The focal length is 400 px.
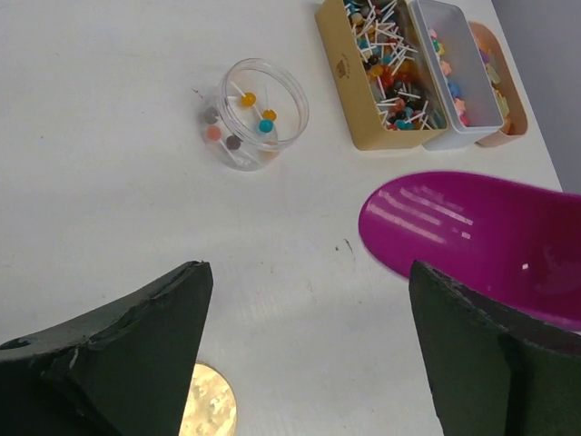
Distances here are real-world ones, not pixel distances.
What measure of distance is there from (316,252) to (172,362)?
288 mm

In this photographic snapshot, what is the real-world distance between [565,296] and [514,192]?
1.87 inches

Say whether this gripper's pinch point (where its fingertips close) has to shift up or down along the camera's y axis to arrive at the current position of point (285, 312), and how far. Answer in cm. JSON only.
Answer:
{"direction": "down", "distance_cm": 6.7}

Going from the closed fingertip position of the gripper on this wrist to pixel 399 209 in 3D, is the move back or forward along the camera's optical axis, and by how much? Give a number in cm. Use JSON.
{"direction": "forward", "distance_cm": 2.5}

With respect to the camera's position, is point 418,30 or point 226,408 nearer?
point 226,408

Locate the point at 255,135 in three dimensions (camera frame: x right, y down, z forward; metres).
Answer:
(-0.029, -0.069, 0.334)

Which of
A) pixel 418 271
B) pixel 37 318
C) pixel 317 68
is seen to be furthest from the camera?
pixel 317 68

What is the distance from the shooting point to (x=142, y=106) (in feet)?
1.166

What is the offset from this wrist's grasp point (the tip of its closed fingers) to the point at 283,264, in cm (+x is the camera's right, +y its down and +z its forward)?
(-1.3, 2.5, 22.7)

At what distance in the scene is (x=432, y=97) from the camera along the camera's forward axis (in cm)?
48.5

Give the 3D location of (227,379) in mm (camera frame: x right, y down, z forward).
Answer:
(-51, 132, 323)

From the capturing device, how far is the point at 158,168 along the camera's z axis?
0.346 metres

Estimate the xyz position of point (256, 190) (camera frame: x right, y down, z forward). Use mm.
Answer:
(-32, -27, 385)

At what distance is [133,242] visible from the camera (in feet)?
1.053

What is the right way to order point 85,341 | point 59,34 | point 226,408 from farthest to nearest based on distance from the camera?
point 59,34 → point 226,408 → point 85,341

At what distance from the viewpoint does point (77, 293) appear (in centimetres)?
29.4

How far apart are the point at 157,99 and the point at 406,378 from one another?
36.8 centimetres

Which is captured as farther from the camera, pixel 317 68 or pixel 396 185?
pixel 317 68

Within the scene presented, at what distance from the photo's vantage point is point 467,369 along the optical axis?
0.302 feet

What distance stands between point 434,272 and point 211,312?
24.6 centimetres

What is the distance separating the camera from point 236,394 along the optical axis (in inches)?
12.74

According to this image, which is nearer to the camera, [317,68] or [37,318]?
[37,318]

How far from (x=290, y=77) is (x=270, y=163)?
0.278ft

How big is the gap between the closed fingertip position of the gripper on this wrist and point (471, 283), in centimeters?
7.6

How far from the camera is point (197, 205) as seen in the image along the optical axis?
35.3 centimetres

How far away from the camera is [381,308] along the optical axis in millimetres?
414

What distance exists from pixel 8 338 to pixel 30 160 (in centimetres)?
12.8
